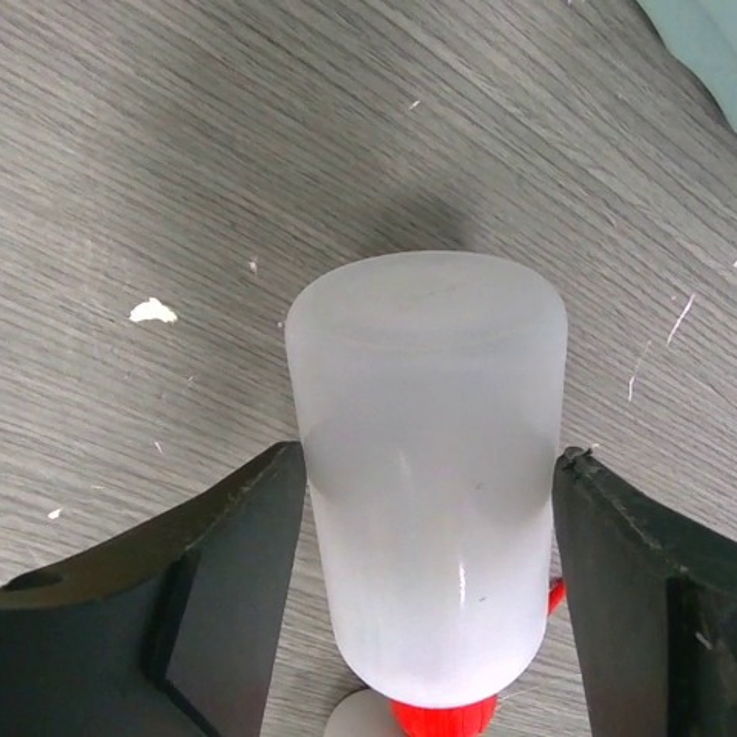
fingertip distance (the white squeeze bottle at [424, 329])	4 centimetres
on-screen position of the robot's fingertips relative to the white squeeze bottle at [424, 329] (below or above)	below
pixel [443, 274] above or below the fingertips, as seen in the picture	above
